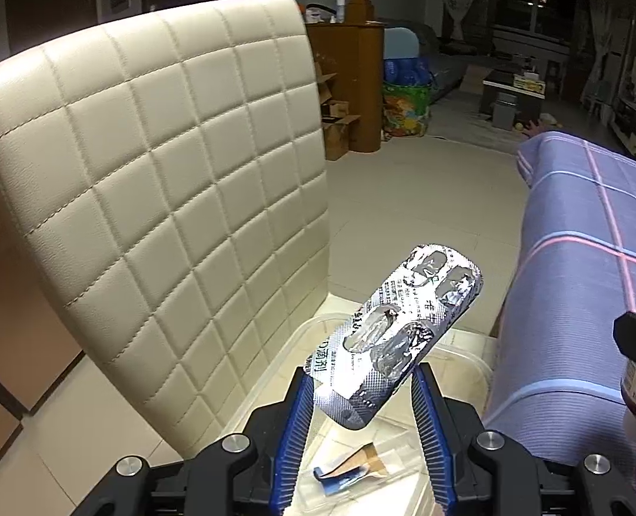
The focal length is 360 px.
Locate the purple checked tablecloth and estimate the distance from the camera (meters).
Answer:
(569, 295), 0.217 meters

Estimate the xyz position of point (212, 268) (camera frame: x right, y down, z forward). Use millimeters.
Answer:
(-110, 10, 367)

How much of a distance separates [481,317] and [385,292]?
3.901ft

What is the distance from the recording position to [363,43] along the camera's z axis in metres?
1.871

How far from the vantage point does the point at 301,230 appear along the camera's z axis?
0.497 metres

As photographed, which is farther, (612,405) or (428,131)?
(428,131)

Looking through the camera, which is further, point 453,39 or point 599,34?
point 453,39

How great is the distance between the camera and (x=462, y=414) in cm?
8.2

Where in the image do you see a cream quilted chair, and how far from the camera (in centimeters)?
(151,189), 27.9 centimeters

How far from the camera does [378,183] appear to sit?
1.946 m

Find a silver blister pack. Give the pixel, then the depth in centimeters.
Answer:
(396, 334), 10.6 centimeters

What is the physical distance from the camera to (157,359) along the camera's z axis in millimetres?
305

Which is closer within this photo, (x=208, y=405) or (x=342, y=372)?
(x=342, y=372)

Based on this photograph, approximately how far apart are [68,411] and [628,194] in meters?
1.541

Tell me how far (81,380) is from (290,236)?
110.2cm

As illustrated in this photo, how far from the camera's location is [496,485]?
0.182 ft

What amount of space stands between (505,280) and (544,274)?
1.190 m

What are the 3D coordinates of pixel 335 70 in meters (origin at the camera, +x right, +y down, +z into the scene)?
(0.076, -1.174, 2.041)

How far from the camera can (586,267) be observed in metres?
0.233

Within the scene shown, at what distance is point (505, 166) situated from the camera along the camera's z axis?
6.995 ft
